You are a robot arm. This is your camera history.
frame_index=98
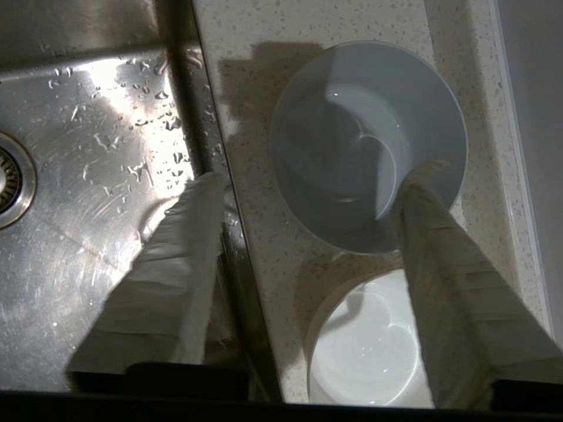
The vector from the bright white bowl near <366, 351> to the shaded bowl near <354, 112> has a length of 17.1 cm.
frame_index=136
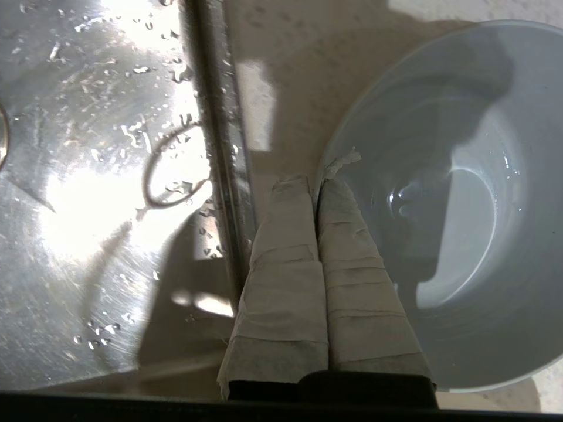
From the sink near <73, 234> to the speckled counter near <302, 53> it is 29.7 cm.
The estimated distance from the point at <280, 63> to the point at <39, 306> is 34.5 cm.
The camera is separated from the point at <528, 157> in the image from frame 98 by 27.5 cm.
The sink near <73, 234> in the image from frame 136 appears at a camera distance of 35.6 cm.
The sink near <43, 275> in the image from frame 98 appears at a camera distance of 41.9 cm.
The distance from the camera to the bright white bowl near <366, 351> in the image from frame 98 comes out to 26.7 cm.
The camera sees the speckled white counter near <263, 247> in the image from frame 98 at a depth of 25.4 cm.
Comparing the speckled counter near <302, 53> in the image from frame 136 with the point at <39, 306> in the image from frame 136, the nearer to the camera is the speckled counter near <302, 53> in the image from frame 136.
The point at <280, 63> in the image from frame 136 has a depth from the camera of 16.5 cm.
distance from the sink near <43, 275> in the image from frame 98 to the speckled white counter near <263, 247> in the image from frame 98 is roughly 31.0 cm
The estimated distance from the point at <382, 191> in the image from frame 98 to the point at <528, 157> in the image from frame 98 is 11.1 cm.
